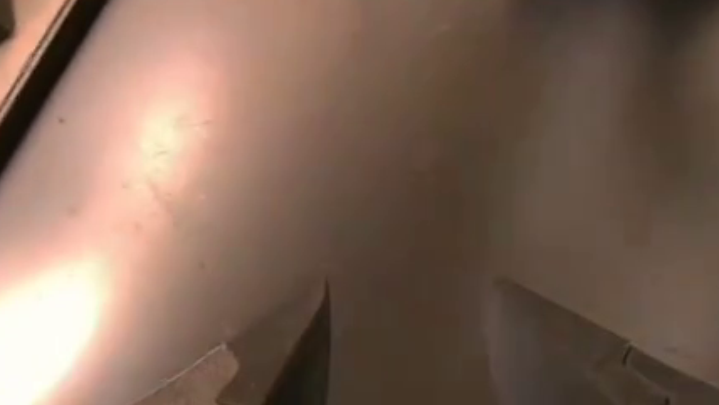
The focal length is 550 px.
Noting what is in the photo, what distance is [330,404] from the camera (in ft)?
1.021

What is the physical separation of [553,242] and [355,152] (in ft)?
0.452

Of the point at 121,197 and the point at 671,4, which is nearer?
the point at 671,4

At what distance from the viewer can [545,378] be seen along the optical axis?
0.078 meters

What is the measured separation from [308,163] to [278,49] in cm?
10.5

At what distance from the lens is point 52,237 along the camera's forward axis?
444 millimetres

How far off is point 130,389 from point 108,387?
0.066 feet

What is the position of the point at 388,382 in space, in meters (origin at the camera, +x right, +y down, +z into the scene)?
(0.016, 0.100, 0.302)

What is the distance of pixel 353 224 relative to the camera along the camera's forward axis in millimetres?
343

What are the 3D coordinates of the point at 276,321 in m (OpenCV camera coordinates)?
(-0.013, 0.018, 0.083)

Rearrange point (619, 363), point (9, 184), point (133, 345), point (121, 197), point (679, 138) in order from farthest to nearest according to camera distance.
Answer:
point (9, 184), point (121, 197), point (133, 345), point (679, 138), point (619, 363)

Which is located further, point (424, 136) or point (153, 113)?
point (153, 113)

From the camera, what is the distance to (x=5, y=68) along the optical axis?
6.861 ft

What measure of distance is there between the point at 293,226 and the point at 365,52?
132 mm

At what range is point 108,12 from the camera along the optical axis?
0.518 meters

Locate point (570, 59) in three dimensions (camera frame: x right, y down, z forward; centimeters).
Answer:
(12.6, -8.5, 32.5)

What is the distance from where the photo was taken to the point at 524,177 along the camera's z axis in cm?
31.2

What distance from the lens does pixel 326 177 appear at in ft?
1.188

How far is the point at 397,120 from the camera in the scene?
0.356 metres

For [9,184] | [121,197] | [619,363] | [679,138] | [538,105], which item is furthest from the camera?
[9,184]

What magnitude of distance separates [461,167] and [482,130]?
0.027 metres

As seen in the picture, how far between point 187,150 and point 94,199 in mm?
93

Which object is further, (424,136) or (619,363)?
(424,136)
